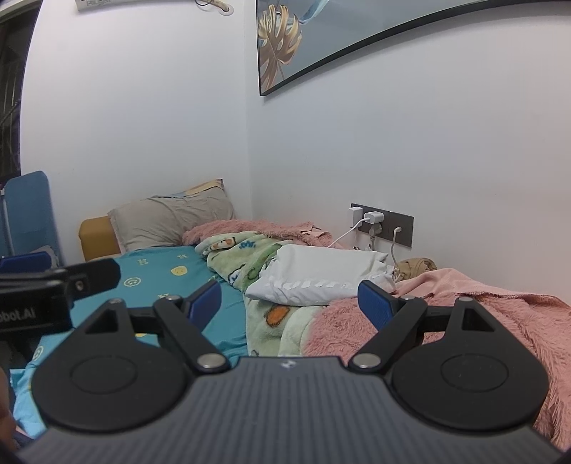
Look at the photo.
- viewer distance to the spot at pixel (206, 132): 59 in
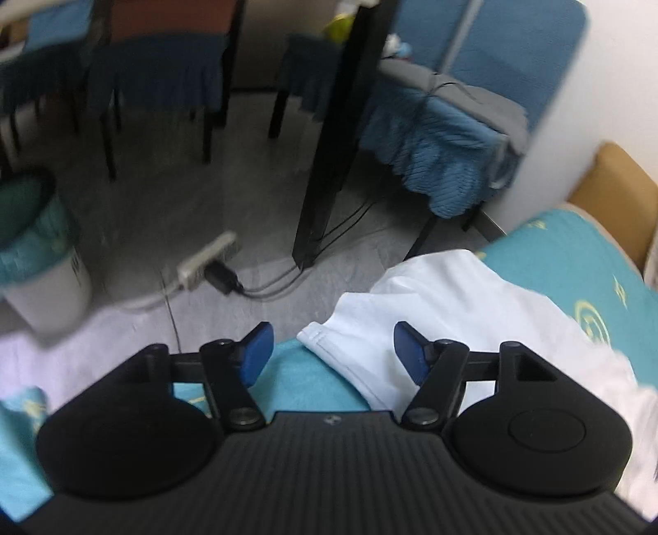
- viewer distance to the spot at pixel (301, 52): 30 in
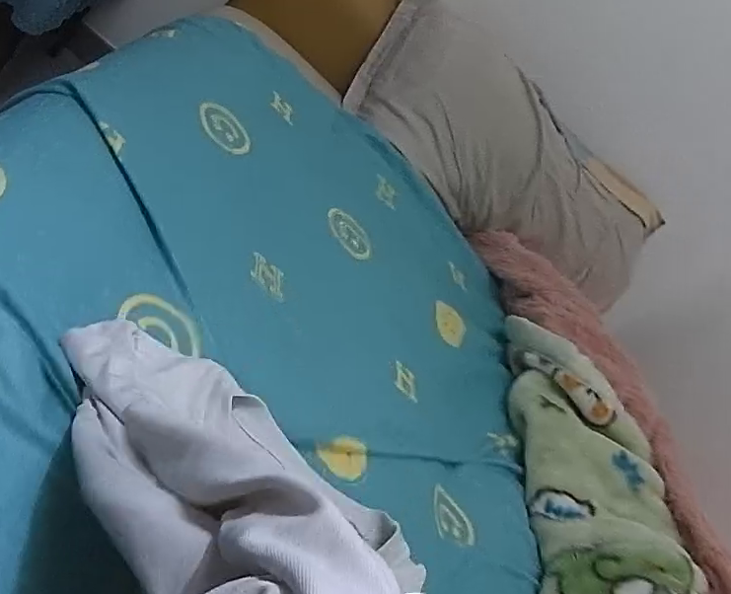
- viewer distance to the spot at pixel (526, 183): 51 in
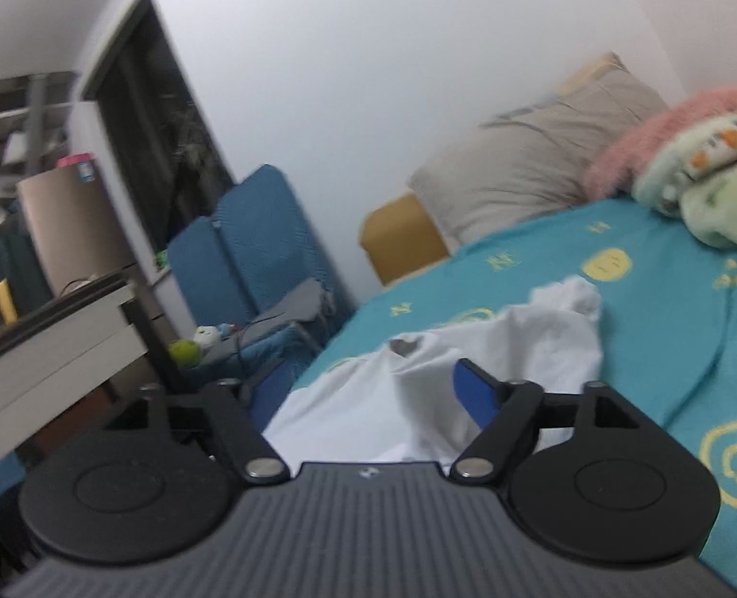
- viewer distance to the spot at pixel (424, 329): 21 in
